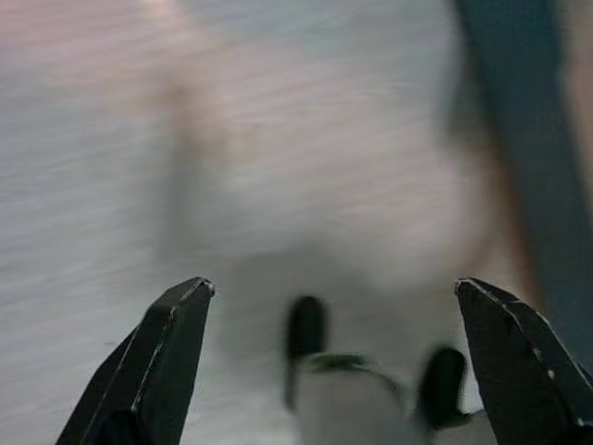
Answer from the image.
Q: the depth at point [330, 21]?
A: That's 73.2 centimeters.
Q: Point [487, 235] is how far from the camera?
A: The camera is 73.8 centimeters from point [487, 235].
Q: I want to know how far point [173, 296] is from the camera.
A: Approximately 9.6 centimeters.
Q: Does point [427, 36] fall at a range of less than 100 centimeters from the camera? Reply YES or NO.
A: YES.
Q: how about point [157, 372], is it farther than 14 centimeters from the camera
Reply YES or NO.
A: NO.
